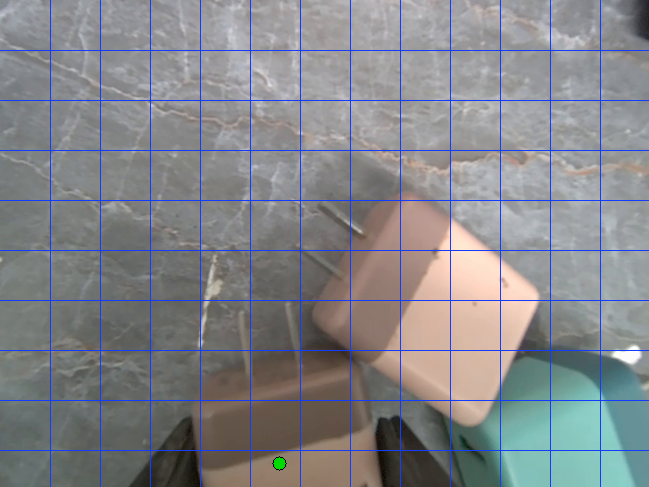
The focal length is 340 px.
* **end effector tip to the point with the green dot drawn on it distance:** 2.1 centimetres
